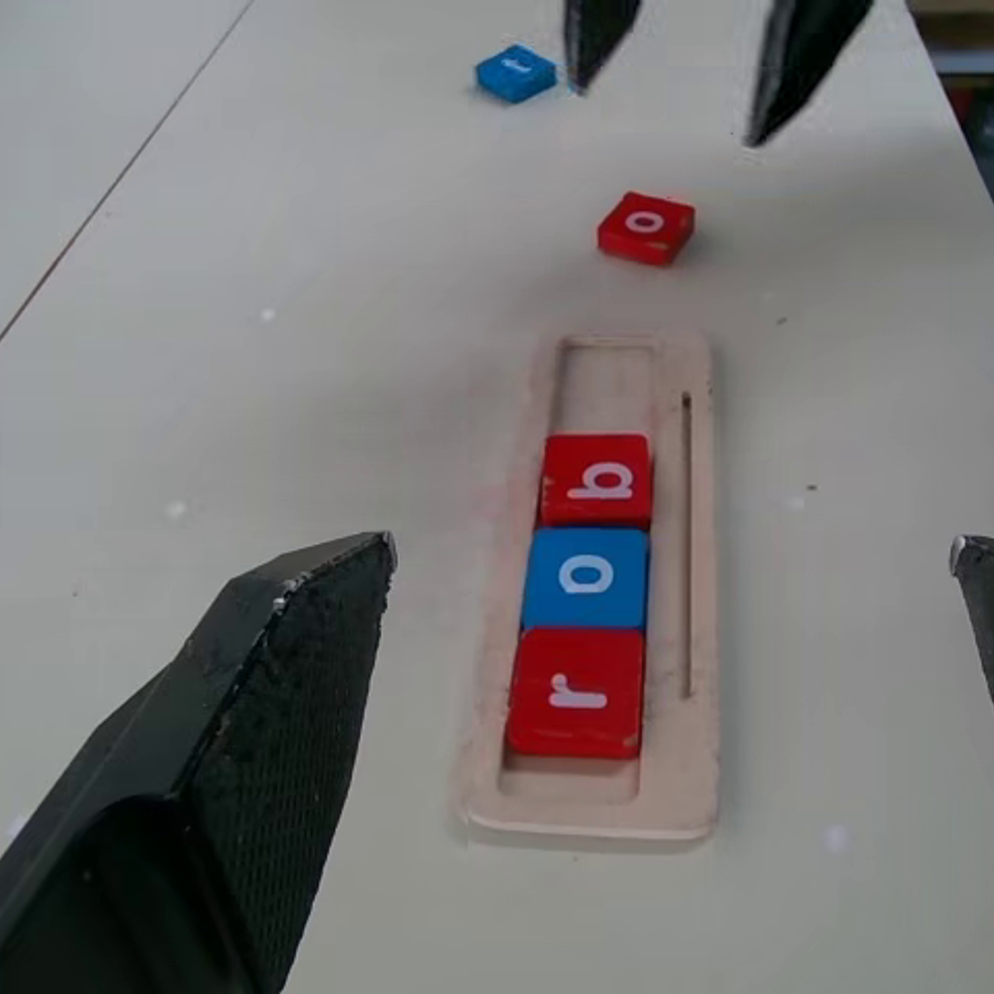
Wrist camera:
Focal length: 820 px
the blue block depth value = 38.1 cm
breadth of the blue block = 3.4 cm
